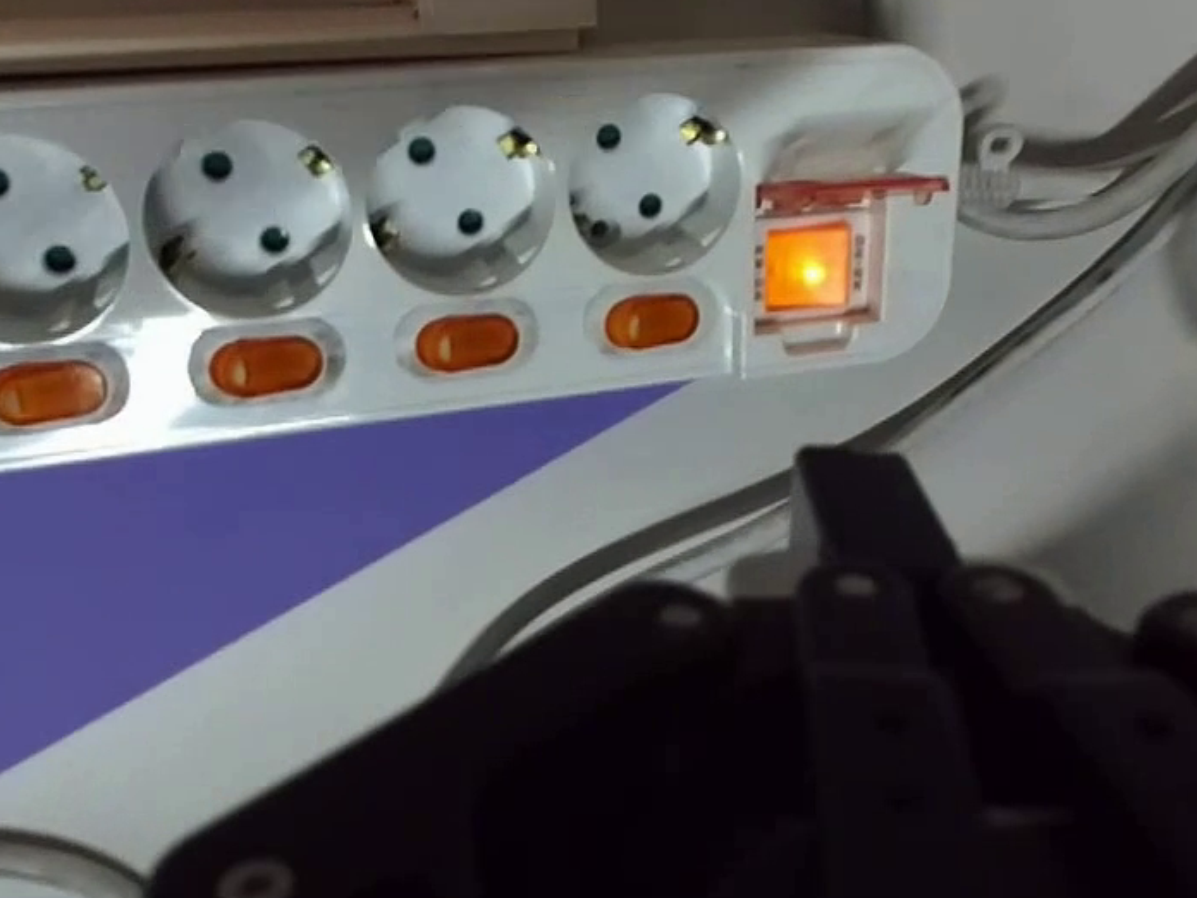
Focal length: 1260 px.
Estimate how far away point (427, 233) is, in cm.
27.6
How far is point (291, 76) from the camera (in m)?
0.244
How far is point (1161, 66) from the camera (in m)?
0.350
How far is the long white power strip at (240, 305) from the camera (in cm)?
25.2
